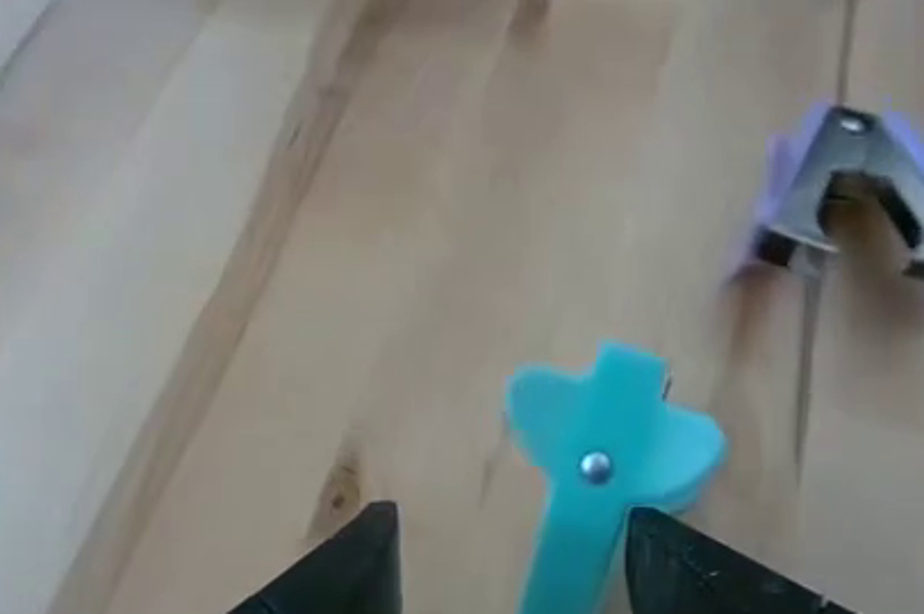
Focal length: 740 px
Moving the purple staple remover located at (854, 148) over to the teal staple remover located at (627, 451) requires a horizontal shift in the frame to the left.
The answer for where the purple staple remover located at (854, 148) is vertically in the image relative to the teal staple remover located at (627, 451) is up.
